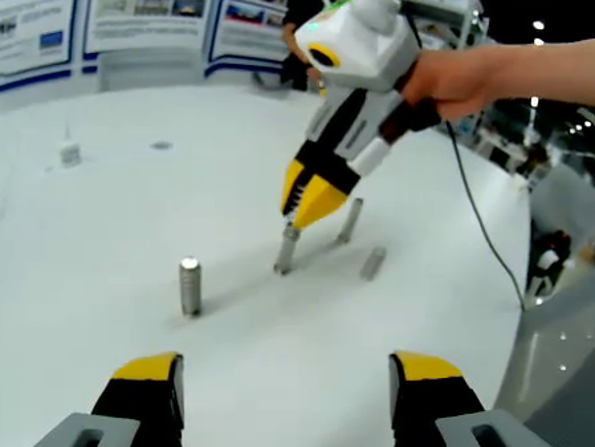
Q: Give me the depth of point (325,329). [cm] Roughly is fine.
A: 23 cm
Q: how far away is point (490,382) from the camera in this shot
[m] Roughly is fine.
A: 0.21 m
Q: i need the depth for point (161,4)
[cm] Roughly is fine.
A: 138 cm
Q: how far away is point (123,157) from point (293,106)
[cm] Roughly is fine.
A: 69 cm
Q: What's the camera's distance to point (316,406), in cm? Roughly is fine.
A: 17 cm
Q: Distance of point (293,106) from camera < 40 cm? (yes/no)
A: no
